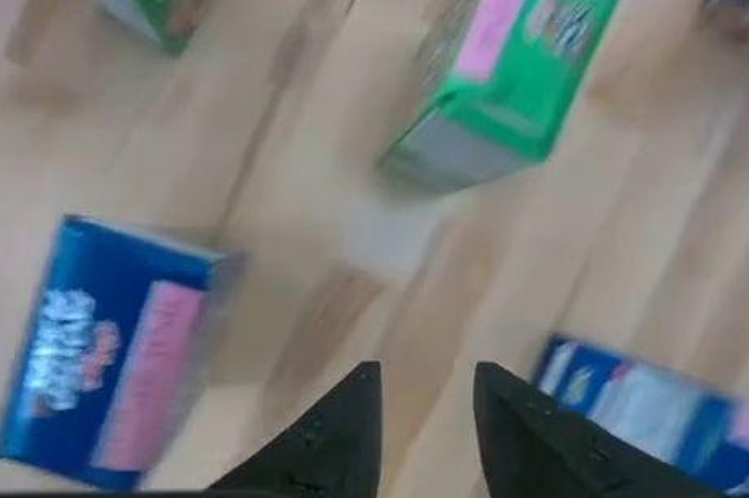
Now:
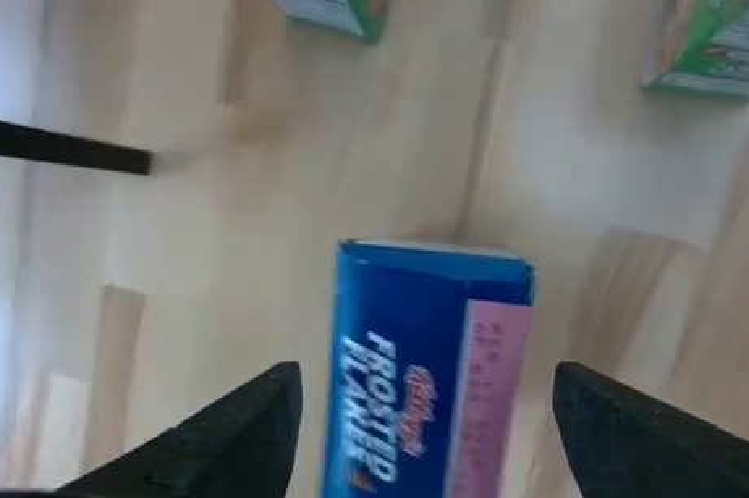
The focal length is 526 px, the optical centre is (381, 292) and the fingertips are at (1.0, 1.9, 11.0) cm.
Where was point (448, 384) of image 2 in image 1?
[127, 339]
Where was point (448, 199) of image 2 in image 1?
[210, 208]
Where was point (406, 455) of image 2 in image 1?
[83, 389]
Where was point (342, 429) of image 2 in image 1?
[33, 364]
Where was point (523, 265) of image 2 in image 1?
[207, 263]
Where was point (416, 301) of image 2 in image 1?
[116, 273]
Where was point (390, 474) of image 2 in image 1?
[67, 404]
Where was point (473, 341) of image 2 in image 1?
[155, 311]
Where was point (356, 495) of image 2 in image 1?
[35, 420]
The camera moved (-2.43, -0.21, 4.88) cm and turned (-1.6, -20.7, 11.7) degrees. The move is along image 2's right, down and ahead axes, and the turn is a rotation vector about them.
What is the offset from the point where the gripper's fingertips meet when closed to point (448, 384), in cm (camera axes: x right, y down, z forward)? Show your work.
Same point in image 1: (127, 339)
Lens distortion: small
Without the rotation = (127, 339) rotated by (1.6, 20.7, -11.7) degrees = (345, 348)
Shift in x = 345 - 448 = -103 px
Pixels from centre = 345 - 381 = -36 px
Depth = (focal length * move right - pixels from centre * move ahead) / shift = (526 * (-2.43) - (-36) * 4.88) / (-103) = (-1278.18 - (-175.68)) / (-103) = -1102.5 / (-103) = 10.7 cm
Right of the camera = (x - centre x) * depth / focal length = (448 - 381) * 10.7 / 526 = 1.4 cm
Down from the camera = (y - centre y) * depth / focal length = (384 - 292) * 10.7 / 526 = 1.9 cm
Offset = (right, down, depth) - fingertips = (1.4, 1.9, 10.7) - (1.0, 1.9, 11.0) = (0.4, 0.0, -0.3) cm
If I closed now, would that point be between the fingertips? yes
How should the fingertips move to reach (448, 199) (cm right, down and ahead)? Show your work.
Same point in image 1: (210, 208)
Lens distortion: small
Without the rotation = (210, 208) rotated by (1.6, 20.7, -11.7) degrees = (390, 213)
Shift in x = 390 - 448 = -58 px
Pixels from centre = 390 - 381 = 9 px
Depth = (focal length * move right - pixels from centre * move ahead) / shift = (526 * (-2.43) - 9 * 4.88) / (-58) = (-1278.18 - 43.92) / (-58) = -1322.1 / (-58) = 22.8 cm
Right of the camera = (x - centre x) * depth / focal length = (448 - 381) * 22.8 / 526 = 2.9 cm
Down from the camera = (y - centre y) * depth / focal length = (199 - 292) * 22.8 / 526 = -4.0 cm
Offset = (right, down, depth) - fingertips = (2.9, -4.0, 22.8) - (1.0, 1.9, 11.0) = (1.9, -5.9, 11.8) cm
If I closed now, would that point be between the fingertips? no
